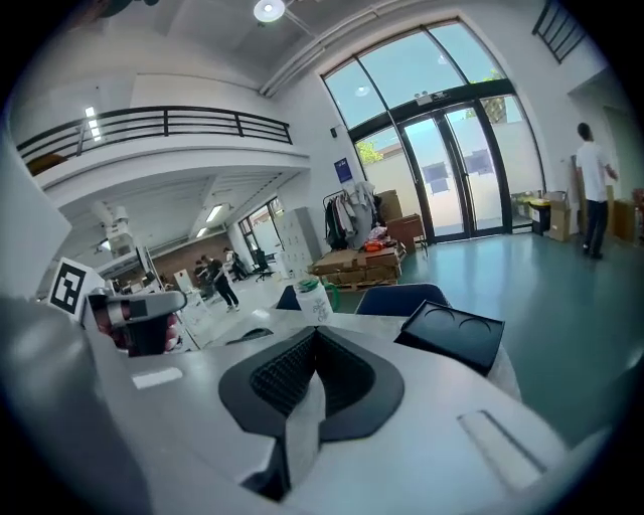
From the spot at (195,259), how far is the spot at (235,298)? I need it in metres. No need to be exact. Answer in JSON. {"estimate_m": 3.3}
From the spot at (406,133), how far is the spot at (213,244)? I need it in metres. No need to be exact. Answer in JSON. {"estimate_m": 7.0}
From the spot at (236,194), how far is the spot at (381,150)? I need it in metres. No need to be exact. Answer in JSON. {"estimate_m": 3.6}
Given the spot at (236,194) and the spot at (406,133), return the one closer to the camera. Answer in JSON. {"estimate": "spot at (406,133)"}
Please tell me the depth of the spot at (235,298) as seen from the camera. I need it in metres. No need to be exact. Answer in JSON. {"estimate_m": 3.5}
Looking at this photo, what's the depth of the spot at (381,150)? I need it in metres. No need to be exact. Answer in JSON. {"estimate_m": 2.4}
